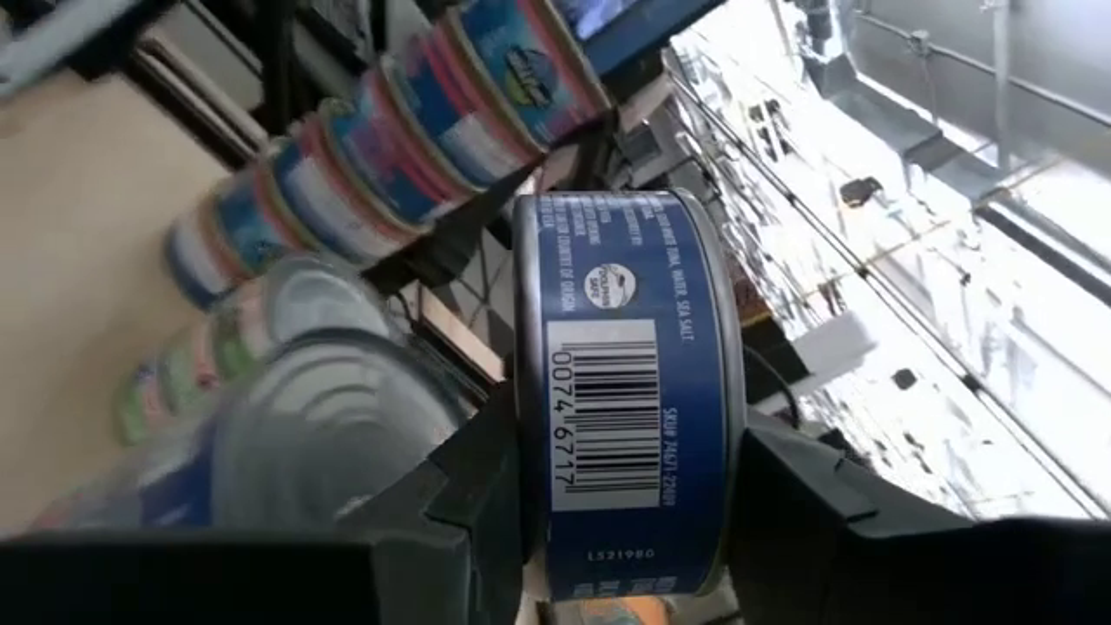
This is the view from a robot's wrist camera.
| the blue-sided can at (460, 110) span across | 37mm |
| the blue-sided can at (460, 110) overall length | 78mm |
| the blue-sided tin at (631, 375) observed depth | 84mm |
